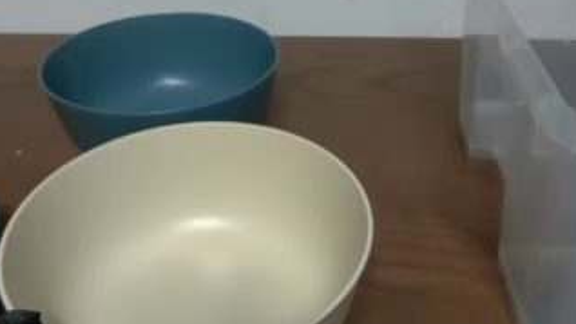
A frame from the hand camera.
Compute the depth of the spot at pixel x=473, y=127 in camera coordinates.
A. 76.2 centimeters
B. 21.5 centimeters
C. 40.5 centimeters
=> C
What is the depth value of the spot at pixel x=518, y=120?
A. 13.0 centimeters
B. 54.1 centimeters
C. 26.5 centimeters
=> C
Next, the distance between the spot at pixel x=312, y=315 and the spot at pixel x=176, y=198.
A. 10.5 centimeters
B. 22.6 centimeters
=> A
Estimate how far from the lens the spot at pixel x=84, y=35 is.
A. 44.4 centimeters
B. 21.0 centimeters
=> A
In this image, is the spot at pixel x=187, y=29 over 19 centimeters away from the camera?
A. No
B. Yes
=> B
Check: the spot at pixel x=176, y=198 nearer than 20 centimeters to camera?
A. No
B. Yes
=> A
